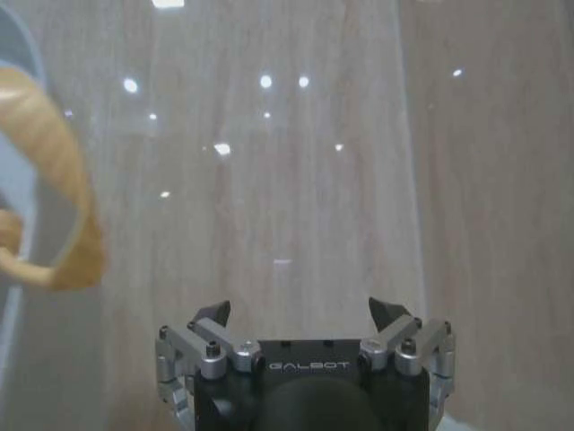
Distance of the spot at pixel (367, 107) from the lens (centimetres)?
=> 56.3 centimetres
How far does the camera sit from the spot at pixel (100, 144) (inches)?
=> 21.1 inches
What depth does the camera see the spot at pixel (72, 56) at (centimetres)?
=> 55.8 centimetres
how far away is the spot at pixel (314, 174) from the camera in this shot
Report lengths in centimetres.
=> 54.5 centimetres
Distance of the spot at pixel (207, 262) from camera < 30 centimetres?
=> No
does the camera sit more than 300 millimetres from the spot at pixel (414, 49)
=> Yes
